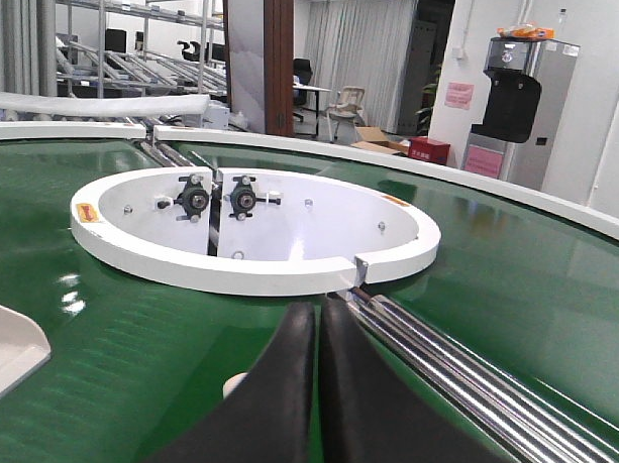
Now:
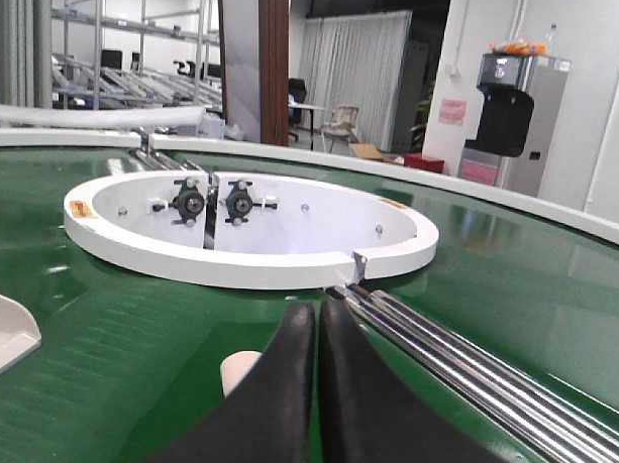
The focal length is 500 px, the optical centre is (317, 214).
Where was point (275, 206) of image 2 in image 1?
[278, 201]
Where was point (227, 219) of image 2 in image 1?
[231, 214]
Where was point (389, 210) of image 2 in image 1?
[392, 207]
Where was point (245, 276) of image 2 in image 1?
[249, 283]
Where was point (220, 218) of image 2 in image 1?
[224, 213]
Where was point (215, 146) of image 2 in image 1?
[220, 137]
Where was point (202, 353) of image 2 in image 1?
[206, 365]
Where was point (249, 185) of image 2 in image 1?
[253, 180]
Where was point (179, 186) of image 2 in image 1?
[183, 182]
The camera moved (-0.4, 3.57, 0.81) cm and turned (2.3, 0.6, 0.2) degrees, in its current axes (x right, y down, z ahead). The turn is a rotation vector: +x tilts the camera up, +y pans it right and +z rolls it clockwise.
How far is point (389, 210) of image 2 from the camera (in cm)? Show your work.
In image 1: (392, 207)
Lens distortion: small
Without the rotation = (392, 207) rotated by (-2.3, -0.6, -0.2) degrees = (387, 227)
Disparity in y = 227 - 210 = 17 px
Pixels from centre = 227 - 214 = 13 px
Depth = (focal length * move down - pixels from centre * move ahead) / disparity = (500 * 3.57 - 13 * 0.81) / 17 = (1785 - 10.53) / 17 = 1774.47 / 17 = 104.4 cm
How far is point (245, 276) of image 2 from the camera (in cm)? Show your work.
In image 1: (249, 283)
Lens distortion: small
Without the rotation = (249, 283) rotated by (-2.3, -0.6, -0.2) degrees = (243, 304)
Disparity in y = 304 - 276 = 28 px
Pixels from centre = 304 - 214 = 90 px
Depth = (focal length * move down - pixels from centre * move ahead) / disparity = (500 * 3.57 - 90 * 0.81) / 28 = (1785 - 72.9) / 28 = 1712.1 / 28 = 61.1 cm
